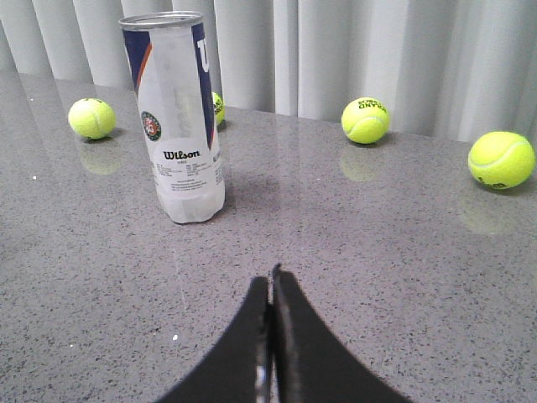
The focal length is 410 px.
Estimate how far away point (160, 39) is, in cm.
34.6
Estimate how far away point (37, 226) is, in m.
0.470
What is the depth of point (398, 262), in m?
0.391
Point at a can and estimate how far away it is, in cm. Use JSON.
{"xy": [164, 42], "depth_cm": 34.8}
